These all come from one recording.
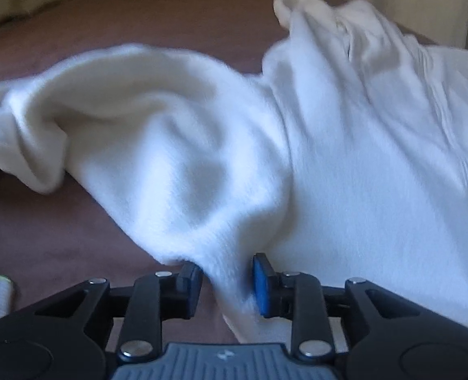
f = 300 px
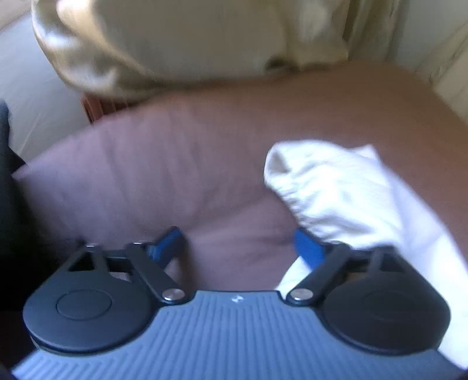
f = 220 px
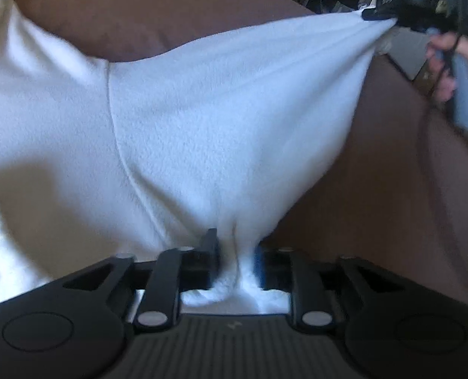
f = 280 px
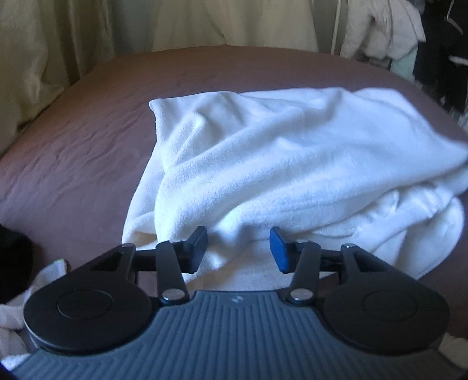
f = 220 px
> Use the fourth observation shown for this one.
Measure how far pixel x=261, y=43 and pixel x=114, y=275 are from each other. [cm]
approximately 116.3 cm
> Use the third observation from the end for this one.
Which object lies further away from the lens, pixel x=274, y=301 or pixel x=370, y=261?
pixel x=370, y=261
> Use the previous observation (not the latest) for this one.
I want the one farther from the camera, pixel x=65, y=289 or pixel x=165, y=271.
pixel x=165, y=271
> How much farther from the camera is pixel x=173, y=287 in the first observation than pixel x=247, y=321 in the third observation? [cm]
3.9 cm
